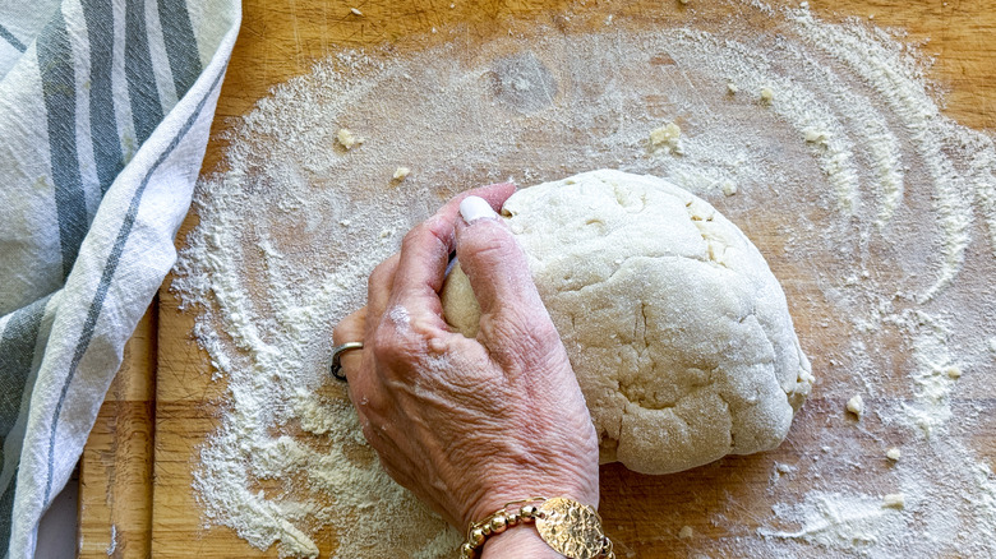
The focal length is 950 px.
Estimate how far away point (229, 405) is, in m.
0.56
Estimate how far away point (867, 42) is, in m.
0.59
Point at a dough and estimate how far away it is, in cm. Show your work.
Position in the image: (656, 318)
Endpoints: (529, 188), (777, 443)
Apparent size = sqrt((777 - 529)^2 + (443 - 188)^2) = 356 px
Actual size ≈ 18.0 cm
Depth = focal length * actual size / apparent size = 950 * 18.0 / 356 = 48.0 cm
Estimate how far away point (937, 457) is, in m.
0.55
